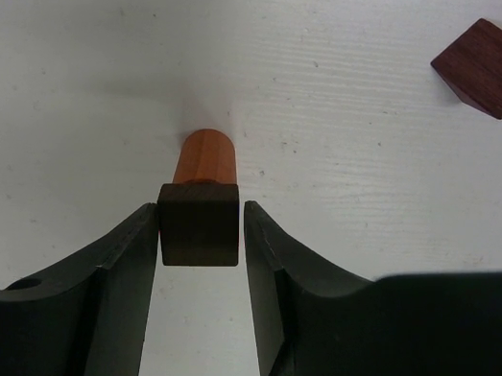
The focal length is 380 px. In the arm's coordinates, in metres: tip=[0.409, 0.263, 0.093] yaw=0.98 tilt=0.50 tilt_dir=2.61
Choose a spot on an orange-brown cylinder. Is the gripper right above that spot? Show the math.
Orange-brown cylinder: pixel (206, 160)
Going straight down, the gripper lands at: (200, 210)
Error right in the picture ≈ 0.002 m
Error up in the picture ≈ 0.012 m
Picture right, in the arm's axes = (cos(yaw), sin(yaw)) = (cos(0.98), sin(0.98)) = (0.557, 0.830)
Picture up, in the arm's axes = (-sin(yaw), cos(yaw)) = (-0.830, 0.557)
Move = error right × picture right + error up × picture up = 0.002 × (0.557, 0.830) + 0.012 × (-0.830, 0.557) = (-0.009, 0.008) m
Goal = tip + move = (0.409, 0.263) + (-0.009, 0.008) = (0.400, 0.271) m
Length of the move = √((-0.009)² + 0.008²) = 0.012 m
Lined up (within 0.02 m)? 0.012 < 0.02, so yes
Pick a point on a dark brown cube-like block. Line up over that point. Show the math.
Dark brown cube-like block: pixel (198, 213)
Going straight down, the gripper lands at: (200, 210)
Error right in the picture ≈ 0.000 m
Error up in the picture ≈ 0.005 m
Picture right, in the arm's axes = (cos(yaw), sin(yaw)) = (cos(0.98), sin(0.98)) = (0.557, 0.830)
Picture up, in the arm's axes = (-sin(yaw), cos(yaw)) = (-0.830, 0.557)
Move = error right × picture right + error up × picture up = 0.000 × (0.557, 0.830) + 0.005 × (-0.830, 0.557) = (-0.004, 0.003) m
Goal = tip + move = (0.409, 0.263) + (-0.004, 0.003) = (0.405, 0.266) m
Length of the move = √((-0.004)² + 0.003²) = 0.005 m
Lined up to begin with (within 0.02 m)? 0.005 < 0.02, so yes
